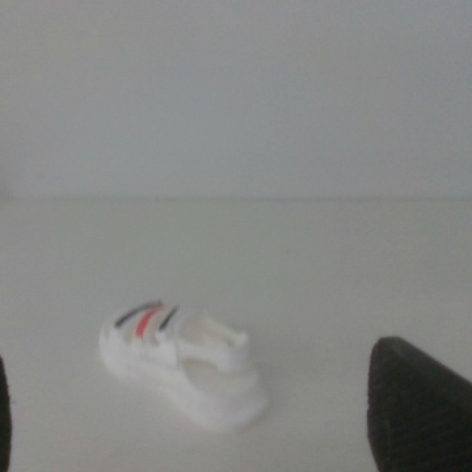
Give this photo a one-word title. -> Shoe
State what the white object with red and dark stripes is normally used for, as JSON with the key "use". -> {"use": "worn on the foot"}
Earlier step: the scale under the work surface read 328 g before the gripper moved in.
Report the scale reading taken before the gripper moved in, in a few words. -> It read 328 g.
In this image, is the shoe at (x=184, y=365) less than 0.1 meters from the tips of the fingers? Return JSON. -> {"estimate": false}
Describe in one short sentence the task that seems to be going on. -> The gripper seems to be approaching a white shoe to pick it up.
